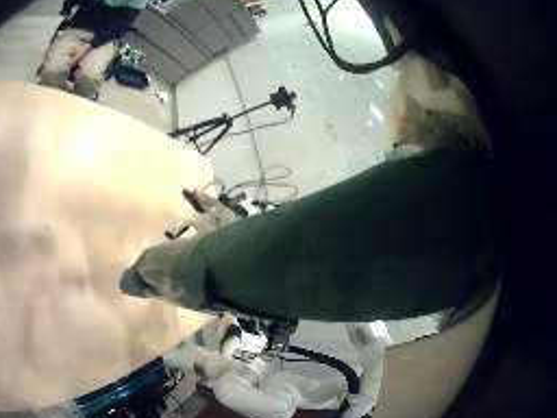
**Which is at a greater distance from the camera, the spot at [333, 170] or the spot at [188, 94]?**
The spot at [188, 94].

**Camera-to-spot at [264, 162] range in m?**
Around 1.21 meters.

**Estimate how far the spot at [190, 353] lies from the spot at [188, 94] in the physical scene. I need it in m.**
Around 2.27 meters.

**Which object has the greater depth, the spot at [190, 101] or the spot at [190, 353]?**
The spot at [190, 101].

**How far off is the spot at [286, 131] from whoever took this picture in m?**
Around 1.21 meters.

